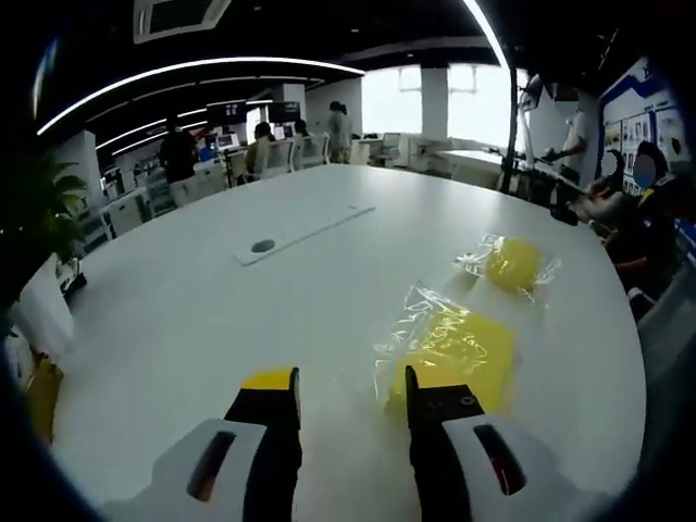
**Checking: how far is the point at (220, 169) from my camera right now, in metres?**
2.430

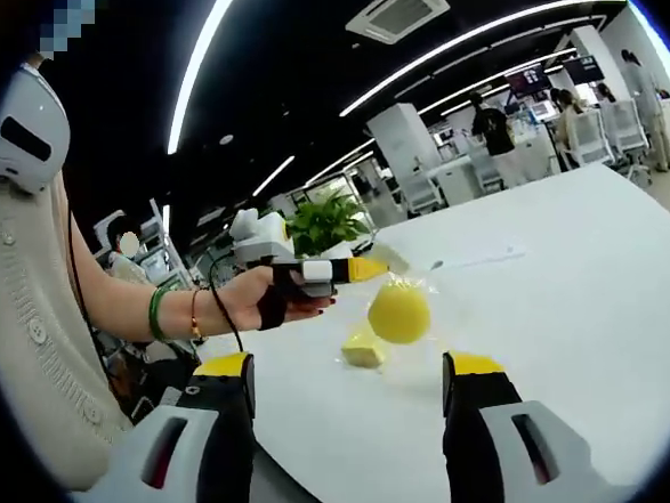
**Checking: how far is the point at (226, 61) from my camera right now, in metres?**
1.671

